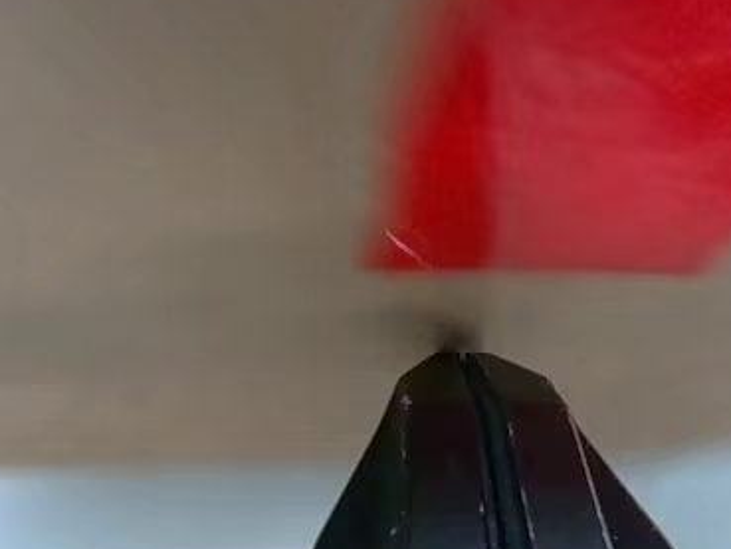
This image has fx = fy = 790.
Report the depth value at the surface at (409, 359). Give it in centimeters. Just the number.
9.2
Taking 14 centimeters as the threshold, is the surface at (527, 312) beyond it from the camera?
No
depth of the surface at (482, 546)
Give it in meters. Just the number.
0.060
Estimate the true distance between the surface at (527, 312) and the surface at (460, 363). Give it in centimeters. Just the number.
1.2
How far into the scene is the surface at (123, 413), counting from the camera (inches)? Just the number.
3.5
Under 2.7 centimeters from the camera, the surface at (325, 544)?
No
